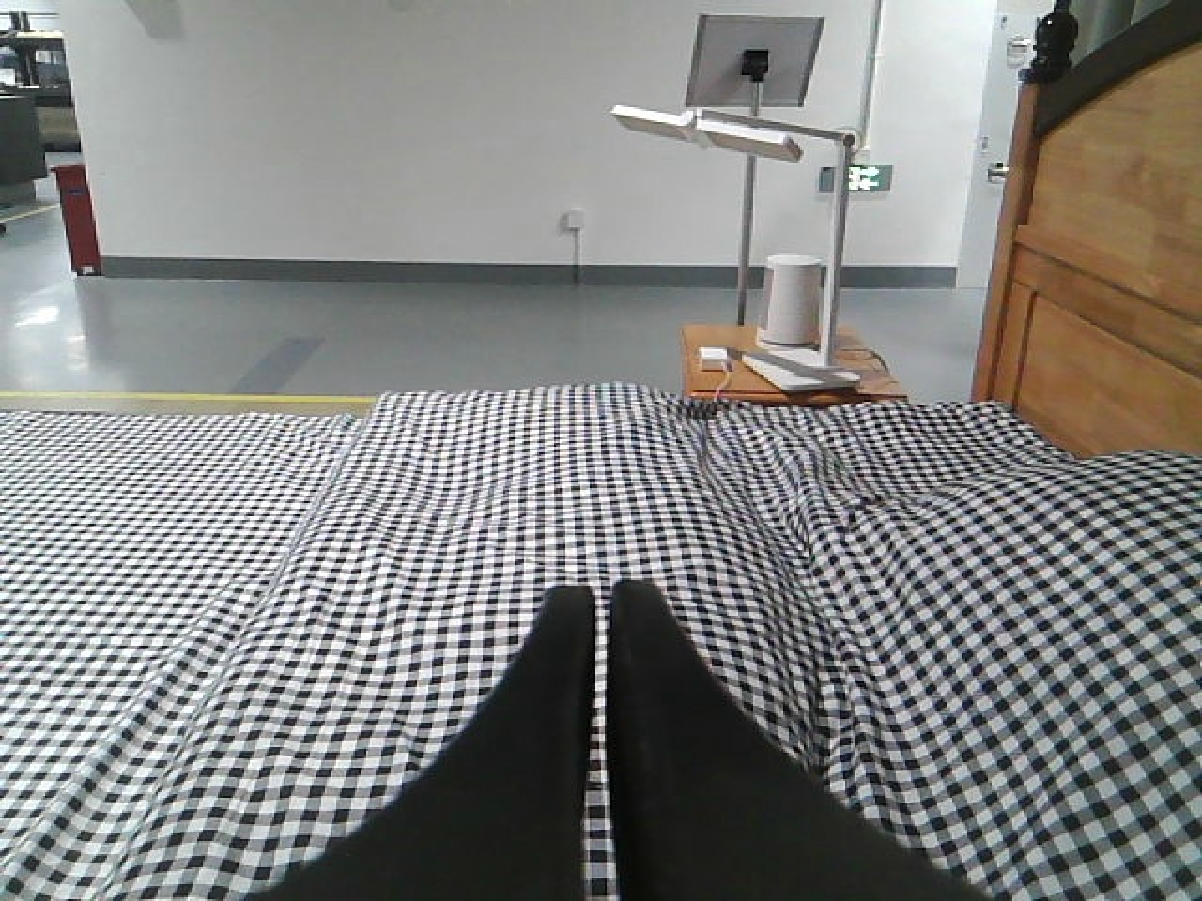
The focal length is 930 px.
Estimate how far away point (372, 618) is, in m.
0.85
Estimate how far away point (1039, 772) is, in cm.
66.9
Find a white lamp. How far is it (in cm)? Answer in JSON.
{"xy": [733, 130], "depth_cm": 150.3}
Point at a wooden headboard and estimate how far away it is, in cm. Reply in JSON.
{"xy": [1099, 263], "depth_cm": 122.4}
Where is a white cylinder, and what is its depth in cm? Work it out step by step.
Pixel: (793, 299)
Edges: (789, 346), (795, 256)
Apparent size = √((795 - 789)² + (346 - 256)²) = 90 px
Real size ≈ 18.3 cm
Depth = focal length × real size / apparent size = 930 × 18.3 / 90 = 189.1 cm
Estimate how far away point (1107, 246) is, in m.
1.21
